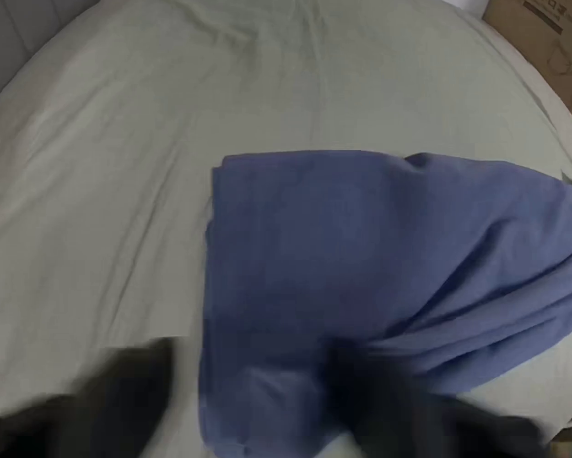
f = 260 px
Query: If I drew a straight line from point (407, 27) to point (175, 137), how long would it be (cm)?
Result: It comes to 45.5 cm.
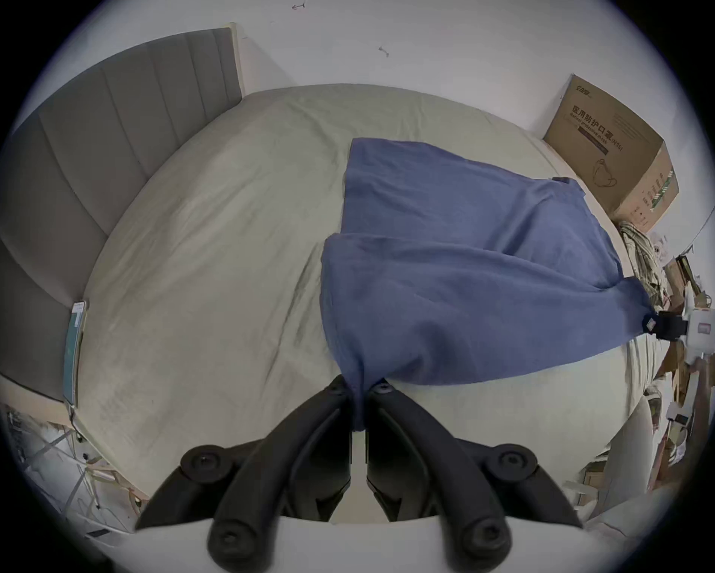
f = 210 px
Query: If I drew a straight line from point (414, 178) to point (186, 165), how long would it be (cm)?
Result: It comes to 43.0 cm.
